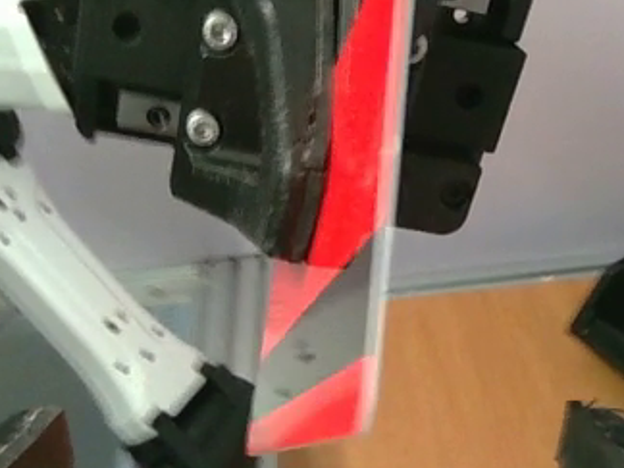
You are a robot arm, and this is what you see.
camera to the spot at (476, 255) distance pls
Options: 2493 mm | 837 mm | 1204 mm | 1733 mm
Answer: 837 mm
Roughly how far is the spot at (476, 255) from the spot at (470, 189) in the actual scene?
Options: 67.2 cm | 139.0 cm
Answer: 67.2 cm
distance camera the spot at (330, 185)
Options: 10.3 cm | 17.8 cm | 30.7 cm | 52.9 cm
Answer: 10.3 cm
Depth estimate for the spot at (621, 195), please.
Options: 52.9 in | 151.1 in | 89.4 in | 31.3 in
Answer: 31.3 in
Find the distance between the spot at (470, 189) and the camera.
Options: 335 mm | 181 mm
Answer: 181 mm
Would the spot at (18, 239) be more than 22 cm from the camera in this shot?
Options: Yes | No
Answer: Yes
